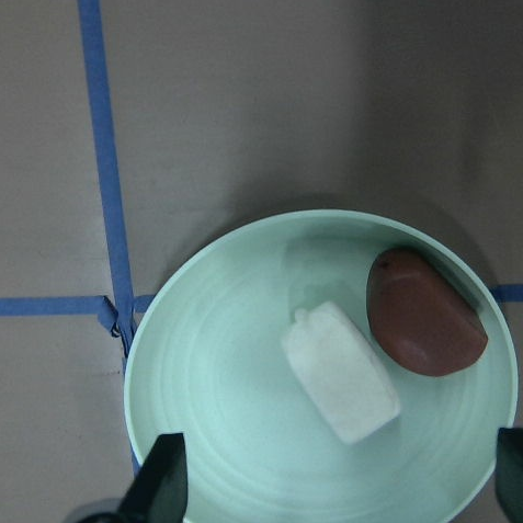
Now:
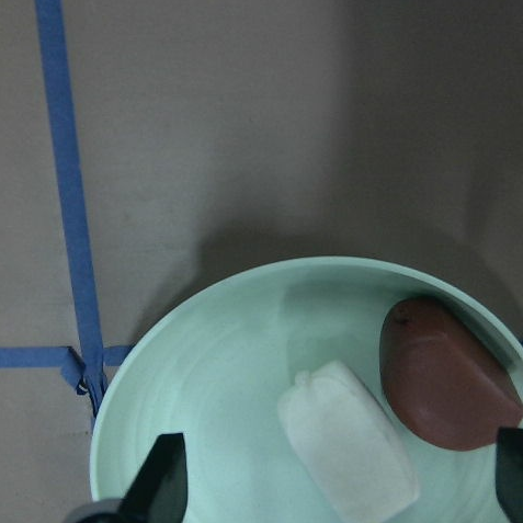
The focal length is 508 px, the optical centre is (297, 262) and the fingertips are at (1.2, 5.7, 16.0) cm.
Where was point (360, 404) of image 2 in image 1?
[348, 332]
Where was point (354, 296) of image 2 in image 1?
[345, 248]
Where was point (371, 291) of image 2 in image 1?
[359, 242]
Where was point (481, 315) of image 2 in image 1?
[454, 262]
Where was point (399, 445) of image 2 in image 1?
[381, 367]
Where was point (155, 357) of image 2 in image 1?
[177, 301]
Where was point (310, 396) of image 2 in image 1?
[308, 327]
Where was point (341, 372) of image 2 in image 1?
[333, 308]
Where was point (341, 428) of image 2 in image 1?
[333, 352]
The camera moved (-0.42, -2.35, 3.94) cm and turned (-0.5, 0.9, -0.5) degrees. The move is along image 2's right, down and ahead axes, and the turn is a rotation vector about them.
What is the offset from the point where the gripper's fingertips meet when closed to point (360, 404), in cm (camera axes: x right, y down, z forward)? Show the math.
In image 1: (348, 332)
Lens distortion: small
Corrected for the turn = (348, 332) rotated by (0.5, -0.9, 0.5) degrees = (339, 328)
Shift in y = 328 - 404 = -76 px
Pixels from centre = 328 - 262 = 66 px
Depth = (focal length * move down - pixels from centre * move ahead) / shift = (508 * (-2.35) - 66 * 3.94) / (-76) = (-1193.8 - 260.04) / (-76) = -1453.84 / (-76) = 19.1 cm
Right of the camera = (x - centre x) * depth / focal length = (360 - 297) * 19.1 / 508 = 2.4 cm
Down from the camera = (y - centre y) * depth / focal length = (404 - 262) * 19.1 / 508 = 5.3 cm
From the fingertips = (right, down, depth) - fingertips = (2.4, 5.3, 19.1) - (1.2, 5.7, 16.0) = (1.2, -0.4, 3.1) cm
Would closing now pinch that exact spot? no
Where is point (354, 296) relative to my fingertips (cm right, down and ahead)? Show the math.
In image 1: (345, 248)
Lens distortion: small
Corrected for the turn = (345, 248) rotated by (0.5, -0.9, 0.5) degrees = (337, 244)
Shift in y = 244 - 296 = -52 px
Pixels from centre = 244 - 262 = -18 px
Depth = (focal length * move down - pixels from centre * move ahead) / shift = (508 * (-2.35) - (-18) * 3.94) / (-52) = (-1193.8 - (-70.92)) / (-52) = -1122.88 / (-52) = 21.6 cm
Right of the camera = (x - centre x) * depth / focal length = (354 - 297) * 21.6 / 508 = 2.4 cm
Down from the camera = (y - centre y) * depth / focal length = (296 - 262) * 21.6 / 508 = 1.4 cm
From the fingertips = (right, down, depth) - fingertips = (2.4, 1.4, 21.6) - (1.2, 5.7, 16.0) = (1.2, -4.3, 5.6) cm
Would closing now pinch that exact spot? no
